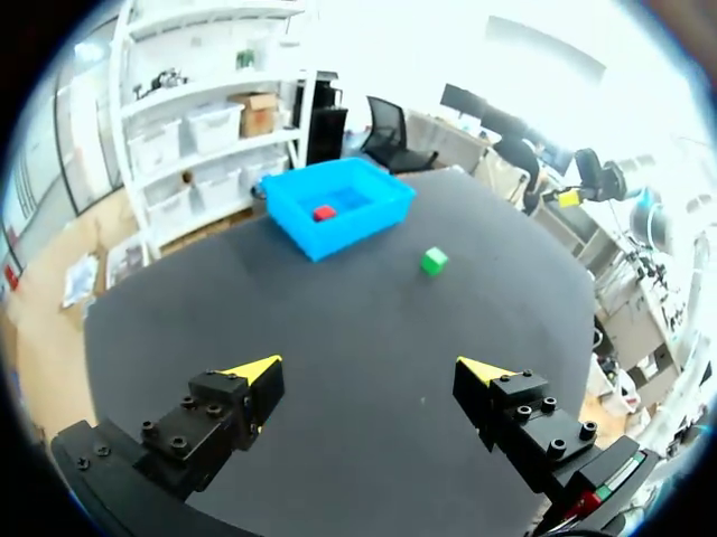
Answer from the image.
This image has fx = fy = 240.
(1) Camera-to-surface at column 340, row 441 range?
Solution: About 0.19 metres
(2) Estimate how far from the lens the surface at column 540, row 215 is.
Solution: About 2.12 metres
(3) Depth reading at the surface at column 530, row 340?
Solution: About 0.33 metres
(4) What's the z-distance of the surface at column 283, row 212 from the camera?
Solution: About 0.35 metres
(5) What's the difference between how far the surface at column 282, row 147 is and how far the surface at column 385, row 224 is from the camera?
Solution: About 1.12 metres
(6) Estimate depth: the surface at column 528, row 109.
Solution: About 1.85 metres
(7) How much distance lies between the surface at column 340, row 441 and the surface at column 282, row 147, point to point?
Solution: About 1.89 metres
